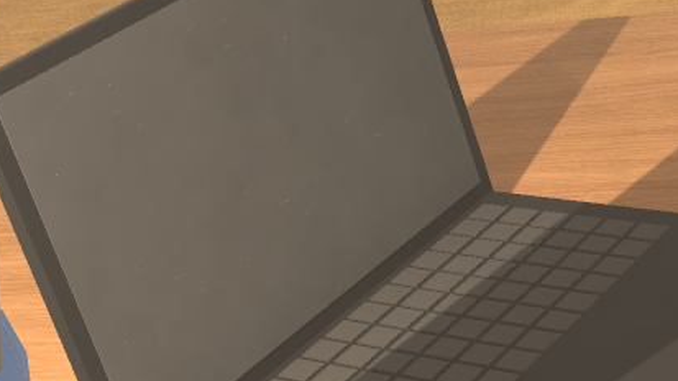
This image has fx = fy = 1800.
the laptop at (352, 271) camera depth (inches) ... 35.0
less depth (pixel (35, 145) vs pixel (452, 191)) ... pixel (35, 145)
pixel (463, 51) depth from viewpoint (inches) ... 48.4
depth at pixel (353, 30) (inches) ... 35.5
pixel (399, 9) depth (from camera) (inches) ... 36.7
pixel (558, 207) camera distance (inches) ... 37.3
